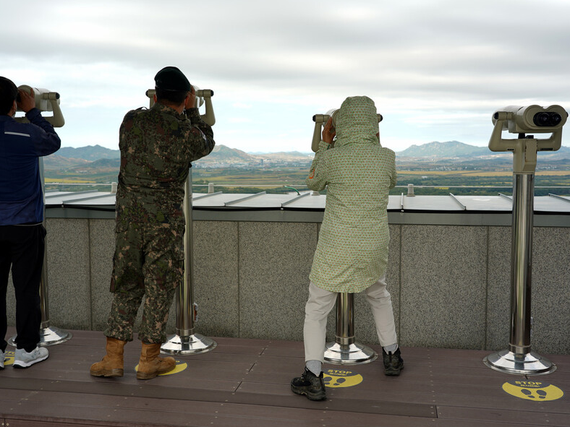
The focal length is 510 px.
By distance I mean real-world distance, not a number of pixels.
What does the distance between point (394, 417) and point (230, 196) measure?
242 cm

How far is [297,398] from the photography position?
2523 millimetres

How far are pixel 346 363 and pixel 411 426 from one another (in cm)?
87

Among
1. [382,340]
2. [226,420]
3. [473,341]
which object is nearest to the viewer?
[226,420]

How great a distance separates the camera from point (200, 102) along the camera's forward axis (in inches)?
124

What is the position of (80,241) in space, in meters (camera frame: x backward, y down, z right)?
(-3.76, 0.21, -1.50)

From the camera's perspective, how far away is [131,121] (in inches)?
102

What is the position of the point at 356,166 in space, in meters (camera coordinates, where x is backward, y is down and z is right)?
(-2.50, -0.23, 0.35)

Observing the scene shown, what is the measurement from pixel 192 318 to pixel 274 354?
588 millimetres

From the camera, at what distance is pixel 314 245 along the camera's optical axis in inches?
137

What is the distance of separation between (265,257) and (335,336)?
0.71 metres

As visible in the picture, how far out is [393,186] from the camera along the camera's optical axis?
264cm

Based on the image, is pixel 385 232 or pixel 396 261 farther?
pixel 396 261

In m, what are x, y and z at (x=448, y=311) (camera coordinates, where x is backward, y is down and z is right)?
(-3.38, 0.65, 1.07)

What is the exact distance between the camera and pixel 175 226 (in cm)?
268

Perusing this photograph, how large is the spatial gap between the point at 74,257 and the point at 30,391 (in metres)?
1.35

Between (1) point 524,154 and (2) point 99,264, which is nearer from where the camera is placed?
(1) point 524,154

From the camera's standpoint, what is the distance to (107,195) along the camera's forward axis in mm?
4378

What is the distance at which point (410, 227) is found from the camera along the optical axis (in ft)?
11.0

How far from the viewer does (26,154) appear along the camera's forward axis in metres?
2.75

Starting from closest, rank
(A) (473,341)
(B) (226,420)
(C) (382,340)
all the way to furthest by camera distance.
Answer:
(B) (226,420), (C) (382,340), (A) (473,341)

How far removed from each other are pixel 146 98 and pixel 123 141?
0.69m

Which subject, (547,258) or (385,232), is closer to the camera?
(385,232)
